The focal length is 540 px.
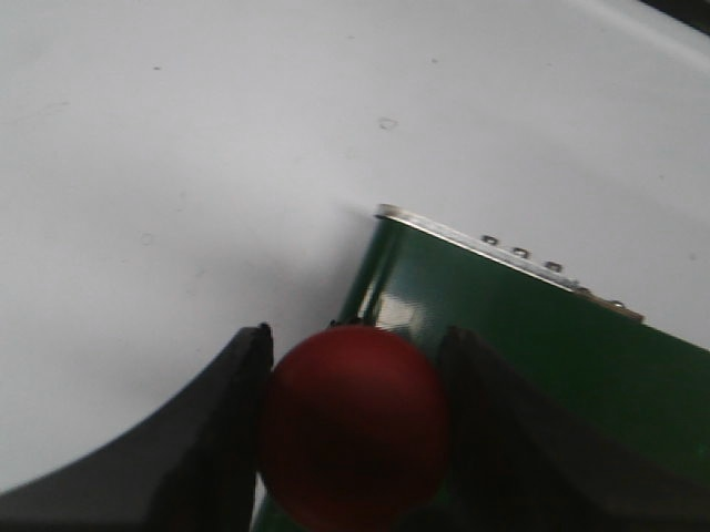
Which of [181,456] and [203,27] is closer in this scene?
[181,456]

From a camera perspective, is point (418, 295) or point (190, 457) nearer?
point (190, 457)

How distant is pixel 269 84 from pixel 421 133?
0.261 ft

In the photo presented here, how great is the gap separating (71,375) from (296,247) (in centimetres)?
11.7

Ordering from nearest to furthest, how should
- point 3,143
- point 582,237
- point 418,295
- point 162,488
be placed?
point 162,488 → point 418,295 → point 3,143 → point 582,237

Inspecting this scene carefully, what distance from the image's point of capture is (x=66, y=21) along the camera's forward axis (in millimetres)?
256

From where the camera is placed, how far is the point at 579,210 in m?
0.288

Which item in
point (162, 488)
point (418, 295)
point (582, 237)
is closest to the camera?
point (162, 488)

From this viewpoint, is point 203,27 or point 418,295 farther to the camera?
point 203,27

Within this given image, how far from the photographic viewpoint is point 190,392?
0.092m

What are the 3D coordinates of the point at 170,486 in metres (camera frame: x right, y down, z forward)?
(-0.022, 0.029, 0.065)

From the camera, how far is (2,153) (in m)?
0.249

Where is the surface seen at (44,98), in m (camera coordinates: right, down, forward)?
(-0.143, -0.066, 0.253)

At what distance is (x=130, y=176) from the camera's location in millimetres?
257

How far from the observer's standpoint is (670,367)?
0.217 meters

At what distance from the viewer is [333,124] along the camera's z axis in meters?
0.271

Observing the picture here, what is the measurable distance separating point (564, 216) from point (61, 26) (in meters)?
0.263

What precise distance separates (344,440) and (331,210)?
0.173 meters

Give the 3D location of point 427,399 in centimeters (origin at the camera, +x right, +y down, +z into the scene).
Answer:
(1.4, 3.2, 10.9)

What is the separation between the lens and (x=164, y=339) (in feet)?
0.839

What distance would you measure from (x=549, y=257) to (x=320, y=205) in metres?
0.122

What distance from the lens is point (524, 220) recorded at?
283 mm

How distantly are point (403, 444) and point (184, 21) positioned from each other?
9.19 inches
